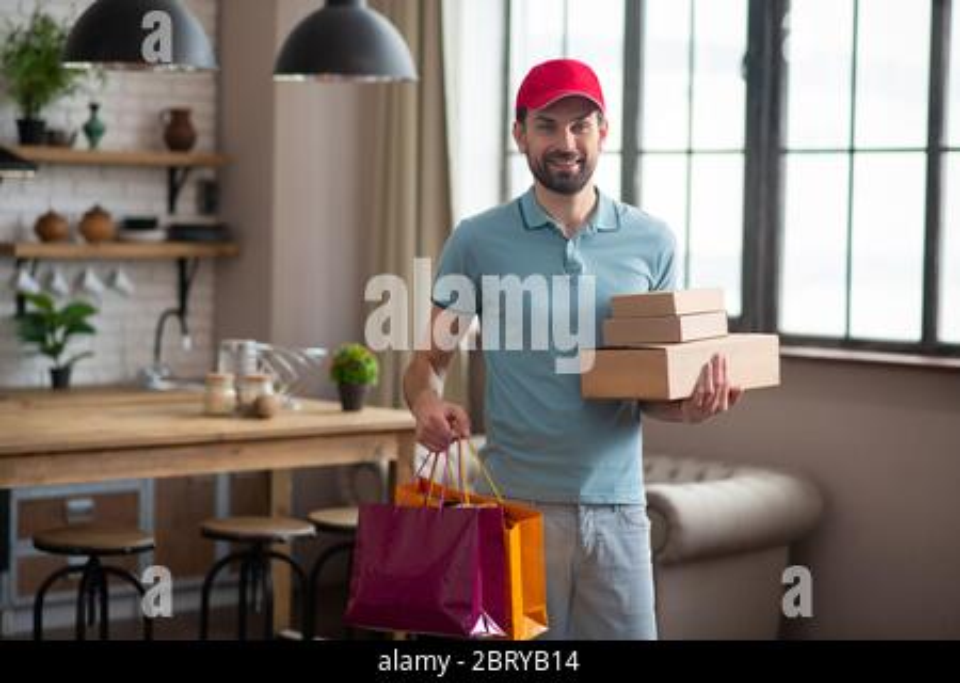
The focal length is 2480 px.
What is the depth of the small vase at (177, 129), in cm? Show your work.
Endpoints: (179, 107), (179, 151)
Real span ≈ 18.0 cm
Apparent span = 151 - 107 = 44 px
Distance = focal length · real span / apparent span = 2480 · 18.0 / 44 = 1014.5 cm
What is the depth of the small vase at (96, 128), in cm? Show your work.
Endpoints: (88, 104), (99, 144)
Real span ≈ 15.9 cm
Apparent span = √((99 - 88)² + (144 - 104)²) = 41 px
Distance = focal length · real span / apparent span = 2480 · 15.9 / 41 = 961.8 cm
